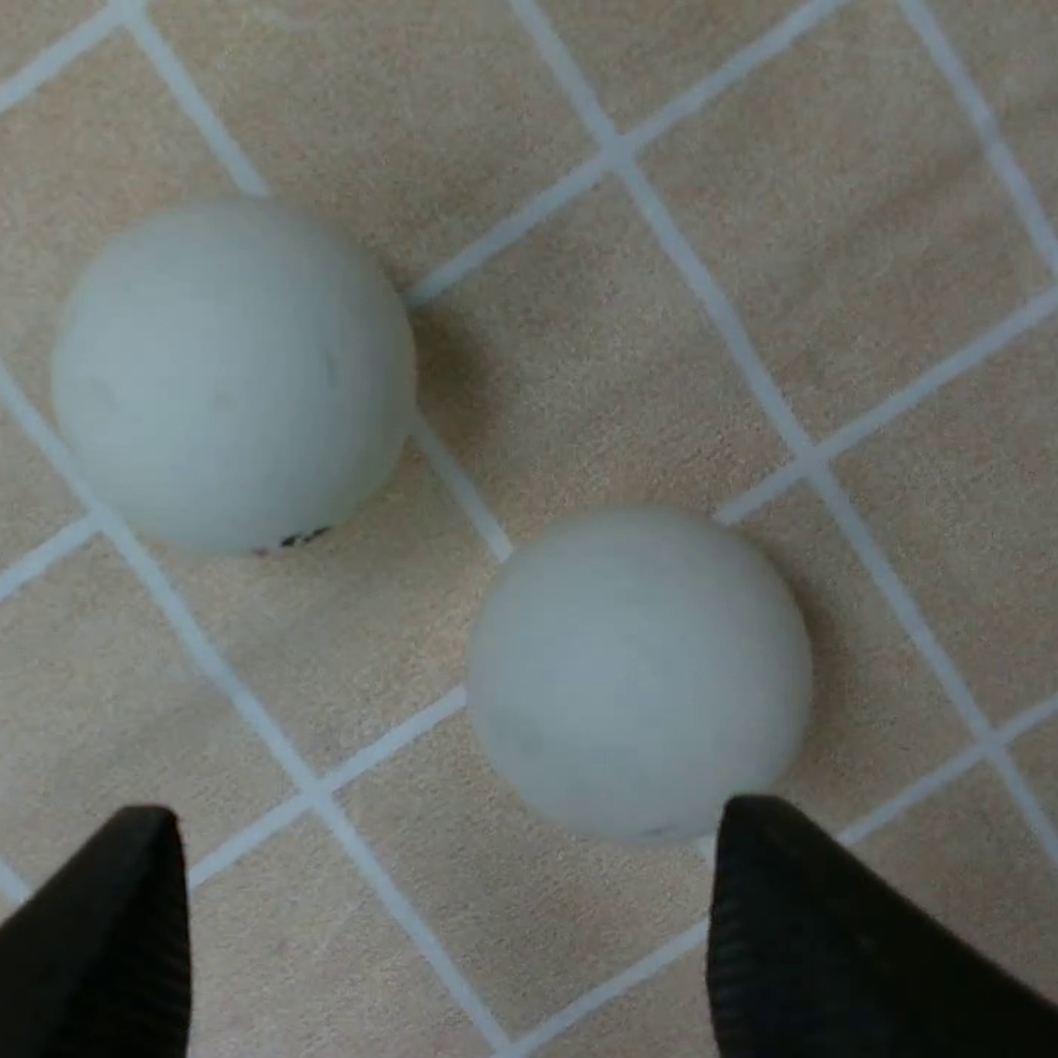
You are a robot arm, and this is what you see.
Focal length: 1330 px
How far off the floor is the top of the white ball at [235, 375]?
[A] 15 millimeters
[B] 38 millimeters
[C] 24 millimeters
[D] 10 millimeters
B
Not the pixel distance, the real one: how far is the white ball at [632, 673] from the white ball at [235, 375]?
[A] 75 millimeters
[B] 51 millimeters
B
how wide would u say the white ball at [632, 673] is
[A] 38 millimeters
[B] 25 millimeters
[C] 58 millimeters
A
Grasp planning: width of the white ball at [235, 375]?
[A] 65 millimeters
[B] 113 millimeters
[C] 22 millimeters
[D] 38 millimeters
D
